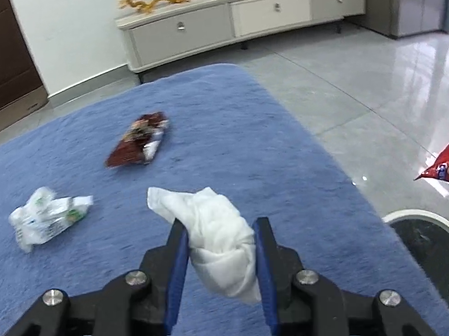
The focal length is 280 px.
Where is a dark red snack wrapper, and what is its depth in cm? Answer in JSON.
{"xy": [139, 146], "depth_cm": 32.1}
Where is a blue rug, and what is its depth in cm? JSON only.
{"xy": [271, 141], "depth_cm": 32.0}
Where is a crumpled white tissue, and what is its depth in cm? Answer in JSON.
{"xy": [222, 246], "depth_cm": 10.5}
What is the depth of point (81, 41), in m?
1.48
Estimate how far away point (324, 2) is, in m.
1.66
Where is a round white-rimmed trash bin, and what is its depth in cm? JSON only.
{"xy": [435, 255], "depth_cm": 40.9}
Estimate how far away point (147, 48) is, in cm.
141.5
